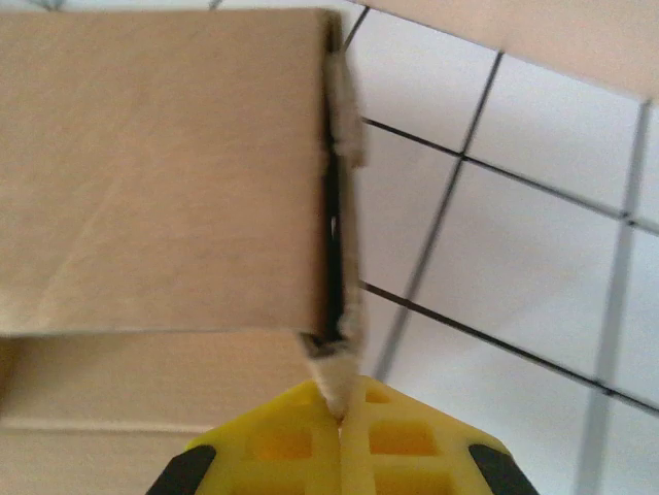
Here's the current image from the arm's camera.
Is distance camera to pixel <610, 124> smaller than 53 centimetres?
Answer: yes
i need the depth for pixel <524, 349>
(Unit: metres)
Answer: It's 0.198 metres away.
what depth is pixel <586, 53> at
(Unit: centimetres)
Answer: Estimated at 25.7 centimetres.
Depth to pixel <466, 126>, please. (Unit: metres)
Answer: Around 0.252 metres.
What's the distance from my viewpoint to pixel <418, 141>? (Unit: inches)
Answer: The depth is 9.8 inches.
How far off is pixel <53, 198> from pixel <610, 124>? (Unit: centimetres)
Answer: About 30.7 centimetres.
